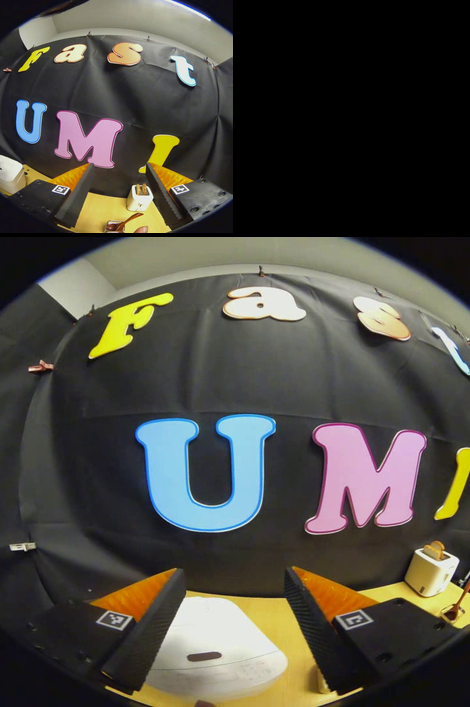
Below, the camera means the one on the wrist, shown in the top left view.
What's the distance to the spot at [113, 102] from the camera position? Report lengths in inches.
It's 20.5 in away.
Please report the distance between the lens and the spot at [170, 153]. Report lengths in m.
I'd say 0.507 m.
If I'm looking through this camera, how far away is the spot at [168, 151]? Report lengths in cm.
Approximately 50.8 cm.
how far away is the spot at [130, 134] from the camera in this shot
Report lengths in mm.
It's 521 mm away.
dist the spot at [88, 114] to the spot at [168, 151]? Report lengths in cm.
roughly 50.3 cm
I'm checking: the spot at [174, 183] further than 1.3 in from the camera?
yep
